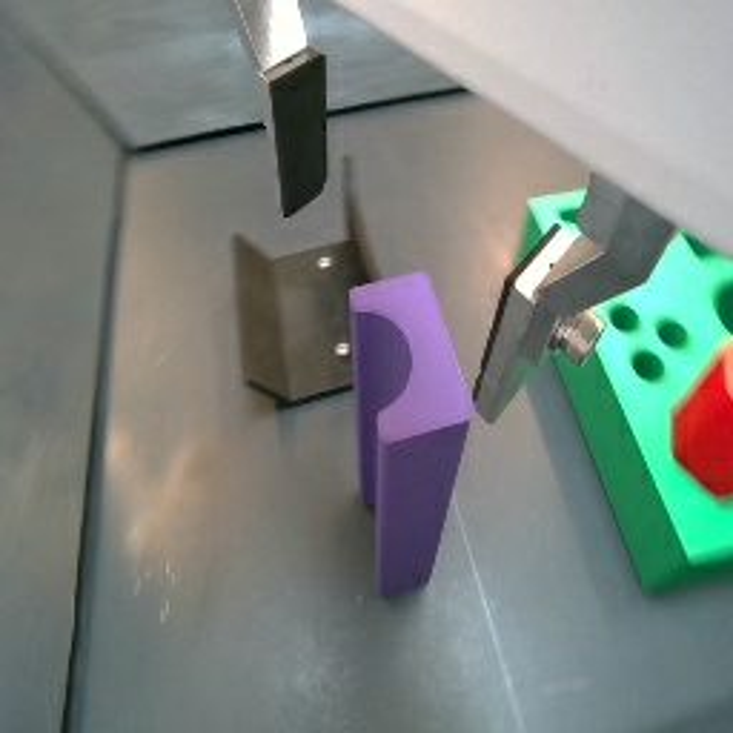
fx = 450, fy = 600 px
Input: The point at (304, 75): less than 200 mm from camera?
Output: yes
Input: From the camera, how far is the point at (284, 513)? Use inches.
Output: 12 in
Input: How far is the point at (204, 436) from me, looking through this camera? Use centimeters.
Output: 34 cm
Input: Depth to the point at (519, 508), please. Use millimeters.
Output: 307 mm
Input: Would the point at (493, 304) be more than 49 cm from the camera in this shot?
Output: no
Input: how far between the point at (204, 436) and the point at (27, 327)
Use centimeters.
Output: 14 cm
